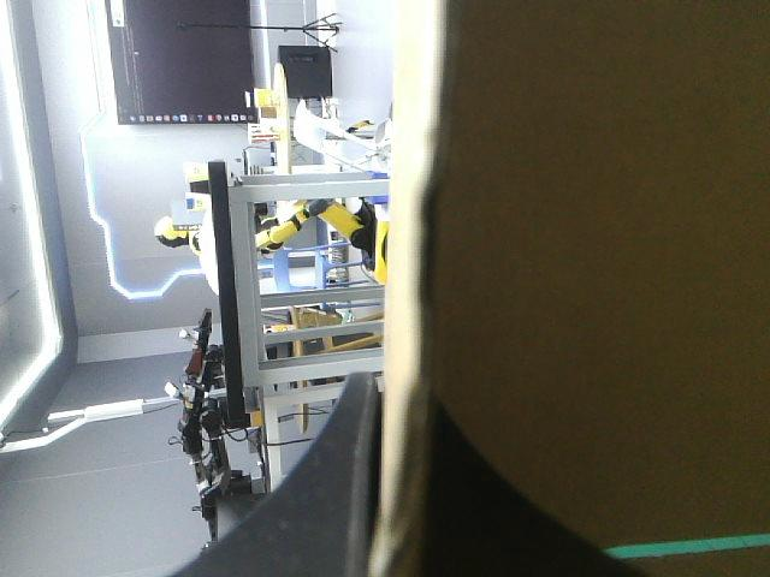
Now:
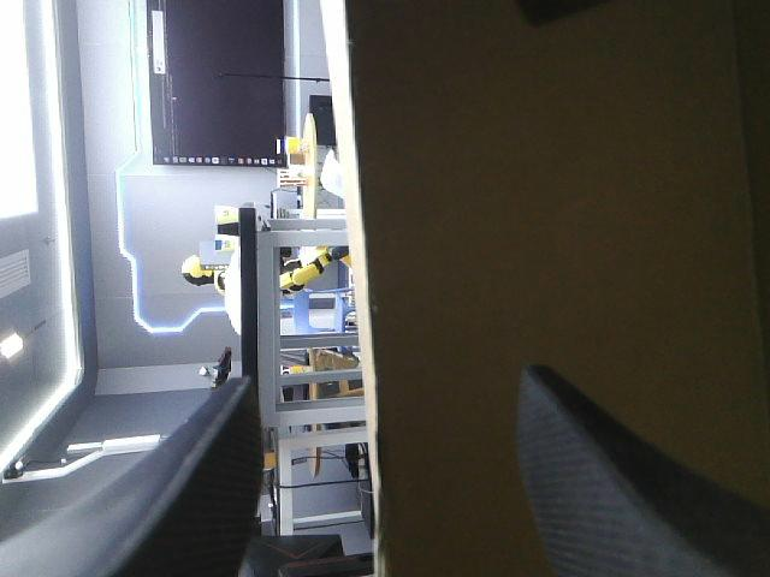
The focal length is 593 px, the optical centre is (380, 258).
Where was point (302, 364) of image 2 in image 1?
[285, 323]
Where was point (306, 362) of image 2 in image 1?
[288, 321]
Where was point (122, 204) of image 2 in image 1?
[89, 167]
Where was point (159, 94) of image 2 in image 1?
[119, 49]
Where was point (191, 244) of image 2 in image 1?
[163, 206]
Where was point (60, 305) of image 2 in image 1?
[33, 274]
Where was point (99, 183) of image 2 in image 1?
[63, 146]
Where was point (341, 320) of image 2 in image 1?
[321, 277]
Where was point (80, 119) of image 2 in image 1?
[37, 79]
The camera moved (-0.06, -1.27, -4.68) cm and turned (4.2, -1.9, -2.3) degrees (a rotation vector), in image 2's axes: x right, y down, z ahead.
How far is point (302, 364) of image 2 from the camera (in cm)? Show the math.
Match in image 1: (285, 323)
Lens distortion: small
Without the rotation = (285, 323) rotated by (-4.2, 1.9, 2.3) degrees = (301, 363)
Shift in x = 301 - 302 = -1 px, too small to triangulate
Depth by eye ≈ 332.8 cm
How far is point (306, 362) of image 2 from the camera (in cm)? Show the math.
Match in image 1: (288, 321)
Lens distortion: small
Without the rotation = (288, 321) rotated by (-4.2, 1.9, 2.3) degrees = (304, 362)
Shift in x = 304 - 306 = -2 px, too small to triangulate
Depth by eye ≈ 334.5 cm
